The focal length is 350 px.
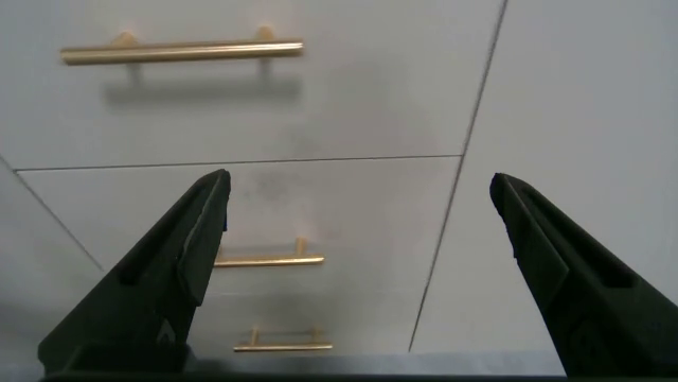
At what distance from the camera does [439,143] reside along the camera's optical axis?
320 mm

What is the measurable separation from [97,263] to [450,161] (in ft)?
1.429

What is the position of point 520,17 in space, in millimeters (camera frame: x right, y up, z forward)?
(129, 119, 242)

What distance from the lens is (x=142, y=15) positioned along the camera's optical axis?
225 mm

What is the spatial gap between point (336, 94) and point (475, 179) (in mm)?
178

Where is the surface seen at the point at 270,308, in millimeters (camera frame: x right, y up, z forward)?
(-102, -187, 544)

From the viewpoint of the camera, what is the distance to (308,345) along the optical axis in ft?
1.890

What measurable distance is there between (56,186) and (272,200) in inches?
8.00

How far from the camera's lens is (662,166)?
1.168 ft

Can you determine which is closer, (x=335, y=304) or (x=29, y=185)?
(x=29, y=185)

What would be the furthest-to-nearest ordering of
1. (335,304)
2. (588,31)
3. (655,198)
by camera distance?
(335,304), (655,198), (588,31)

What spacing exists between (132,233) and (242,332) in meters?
0.311

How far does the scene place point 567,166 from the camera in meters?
0.351

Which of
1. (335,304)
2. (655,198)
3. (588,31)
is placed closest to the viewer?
(588,31)

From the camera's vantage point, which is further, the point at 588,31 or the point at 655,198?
the point at 655,198

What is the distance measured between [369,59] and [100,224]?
33.1 cm

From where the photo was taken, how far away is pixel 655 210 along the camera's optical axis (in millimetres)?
410

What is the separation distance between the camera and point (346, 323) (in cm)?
59.4

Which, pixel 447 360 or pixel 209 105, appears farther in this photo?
pixel 447 360

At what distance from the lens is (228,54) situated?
22.4 cm

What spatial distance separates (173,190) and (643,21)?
40.9 cm

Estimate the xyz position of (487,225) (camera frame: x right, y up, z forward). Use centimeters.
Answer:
(18.1, -4.5, 41.5)

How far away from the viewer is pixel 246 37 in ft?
0.785
